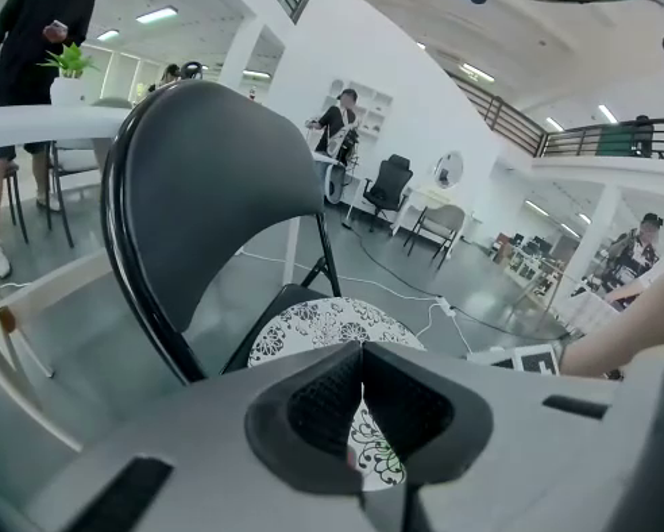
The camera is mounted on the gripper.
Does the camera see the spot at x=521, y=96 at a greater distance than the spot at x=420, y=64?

Yes

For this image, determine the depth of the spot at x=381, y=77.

2.09 m

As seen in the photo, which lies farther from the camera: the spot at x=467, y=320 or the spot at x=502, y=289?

The spot at x=502, y=289

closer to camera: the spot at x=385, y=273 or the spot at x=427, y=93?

The spot at x=385, y=273

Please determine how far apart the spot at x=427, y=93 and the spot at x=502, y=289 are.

3.16 m

